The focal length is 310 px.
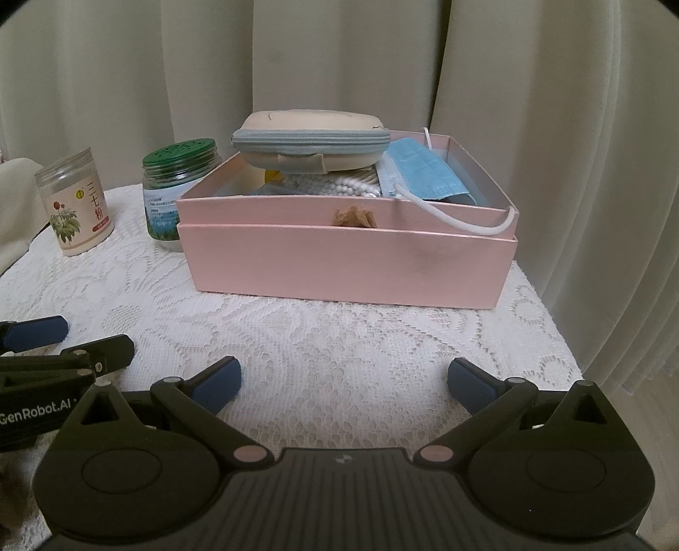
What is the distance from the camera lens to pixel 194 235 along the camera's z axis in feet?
0.497

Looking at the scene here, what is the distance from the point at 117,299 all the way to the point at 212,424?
15.1 centimetres

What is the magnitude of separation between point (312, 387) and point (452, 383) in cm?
5.7

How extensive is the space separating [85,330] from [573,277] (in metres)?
0.572

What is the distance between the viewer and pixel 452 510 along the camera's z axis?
0.131 feet

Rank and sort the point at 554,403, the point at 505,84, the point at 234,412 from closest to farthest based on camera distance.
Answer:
the point at 554,403 < the point at 234,412 < the point at 505,84

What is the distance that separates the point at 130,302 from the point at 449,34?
443 millimetres

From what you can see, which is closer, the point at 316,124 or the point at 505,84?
the point at 316,124

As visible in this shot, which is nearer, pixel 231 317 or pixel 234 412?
pixel 234 412

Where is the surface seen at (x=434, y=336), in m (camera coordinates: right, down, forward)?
(0.043, 0.023, 0.150)

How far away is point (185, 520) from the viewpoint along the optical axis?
1.37 inches

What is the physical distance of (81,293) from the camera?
0.549 feet

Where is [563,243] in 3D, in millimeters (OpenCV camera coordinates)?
(308, -64, 370)

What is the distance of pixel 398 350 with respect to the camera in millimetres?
143

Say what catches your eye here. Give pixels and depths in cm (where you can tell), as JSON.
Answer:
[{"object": "beige zip pouch", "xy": [312, 141], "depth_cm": 14.6}, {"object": "blue face mask", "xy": [424, 171]}, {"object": "pink box", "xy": [348, 266], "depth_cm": 15.5}]

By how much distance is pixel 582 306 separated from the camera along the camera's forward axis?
414mm

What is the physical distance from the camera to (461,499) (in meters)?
0.042

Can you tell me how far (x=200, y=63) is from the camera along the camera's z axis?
291mm
